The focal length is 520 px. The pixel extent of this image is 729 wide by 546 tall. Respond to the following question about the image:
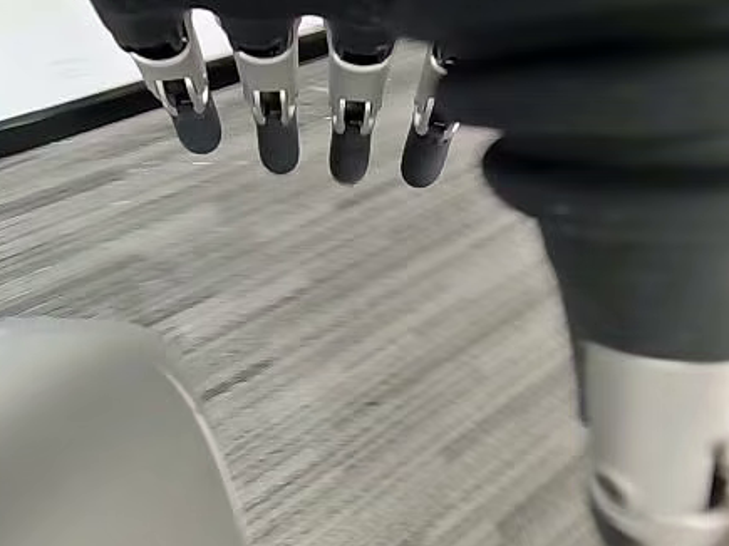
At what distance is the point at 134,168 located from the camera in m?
0.581

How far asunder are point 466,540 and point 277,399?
1.026 feet

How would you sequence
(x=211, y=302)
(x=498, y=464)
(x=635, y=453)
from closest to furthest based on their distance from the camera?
(x=635, y=453) → (x=211, y=302) → (x=498, y=464)

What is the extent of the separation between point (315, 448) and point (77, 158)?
16.84 inches

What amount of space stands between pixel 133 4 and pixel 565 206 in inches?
2.88

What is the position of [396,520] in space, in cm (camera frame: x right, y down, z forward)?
(3.8, 30.5, 63.9)

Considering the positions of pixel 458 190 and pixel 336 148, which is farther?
pixel 458 190

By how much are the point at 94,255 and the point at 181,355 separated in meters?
0.145

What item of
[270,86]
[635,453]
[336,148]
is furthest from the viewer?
[336,148]

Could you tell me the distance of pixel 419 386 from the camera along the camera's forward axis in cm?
69.2

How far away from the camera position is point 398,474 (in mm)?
653

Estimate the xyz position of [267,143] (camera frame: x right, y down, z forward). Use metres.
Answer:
(-0.033, -0.044, 0.175)

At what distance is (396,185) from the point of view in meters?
0.739

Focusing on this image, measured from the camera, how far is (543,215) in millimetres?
76

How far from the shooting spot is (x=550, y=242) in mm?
76

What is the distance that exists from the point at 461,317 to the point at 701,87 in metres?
0.690

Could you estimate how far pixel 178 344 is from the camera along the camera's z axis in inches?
22.21

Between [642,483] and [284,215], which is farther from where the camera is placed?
[284,215]

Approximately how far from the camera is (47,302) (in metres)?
0.515

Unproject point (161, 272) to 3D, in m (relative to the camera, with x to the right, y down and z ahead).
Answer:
(-0.230, -0.001, 0.572)

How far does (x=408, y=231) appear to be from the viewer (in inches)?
28.84

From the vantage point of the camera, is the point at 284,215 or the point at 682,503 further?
the point at 284,215

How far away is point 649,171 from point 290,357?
0.578 m
